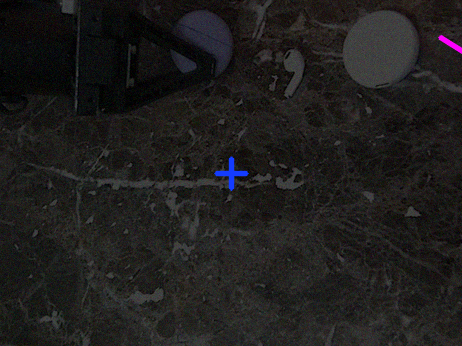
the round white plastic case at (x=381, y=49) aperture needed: 0.050 metres.
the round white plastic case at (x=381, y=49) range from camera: 0.279 metres.
